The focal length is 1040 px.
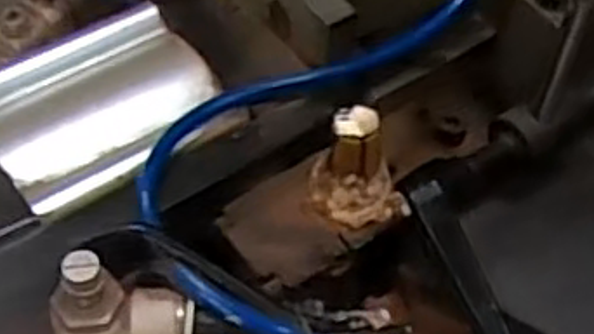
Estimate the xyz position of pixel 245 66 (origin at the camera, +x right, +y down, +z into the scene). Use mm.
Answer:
(-18, -35, 363)

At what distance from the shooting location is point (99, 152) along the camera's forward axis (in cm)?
34.9

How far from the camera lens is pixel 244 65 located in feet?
1.191

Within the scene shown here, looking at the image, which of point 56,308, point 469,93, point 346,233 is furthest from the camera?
point 469,93

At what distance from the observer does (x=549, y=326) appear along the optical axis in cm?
39.0

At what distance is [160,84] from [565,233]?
0.561 ft

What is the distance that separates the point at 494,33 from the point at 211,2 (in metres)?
0.138

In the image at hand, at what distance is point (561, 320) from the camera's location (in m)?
0.392

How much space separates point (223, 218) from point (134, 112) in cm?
5.0

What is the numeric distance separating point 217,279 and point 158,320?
0.022 metres

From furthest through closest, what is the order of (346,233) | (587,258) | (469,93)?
(469,93)
(587,258)
(346,233)

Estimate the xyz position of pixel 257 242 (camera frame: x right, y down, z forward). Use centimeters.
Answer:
(-1.3, 2.5, 34.1)

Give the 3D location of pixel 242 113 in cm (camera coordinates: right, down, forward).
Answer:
(-1.9, -1.8, 35.2)

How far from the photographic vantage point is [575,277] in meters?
0.403

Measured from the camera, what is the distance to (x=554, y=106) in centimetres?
39.7

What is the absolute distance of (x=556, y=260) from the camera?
0.405 m

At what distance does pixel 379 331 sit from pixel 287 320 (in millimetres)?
35

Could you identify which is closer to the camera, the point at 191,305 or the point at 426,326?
the point at 191,305

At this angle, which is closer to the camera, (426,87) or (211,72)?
(211,72)

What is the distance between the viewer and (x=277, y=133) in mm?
353

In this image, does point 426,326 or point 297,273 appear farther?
point 426,326

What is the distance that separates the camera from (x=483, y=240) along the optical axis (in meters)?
0.401

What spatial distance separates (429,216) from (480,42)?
11.2 cm
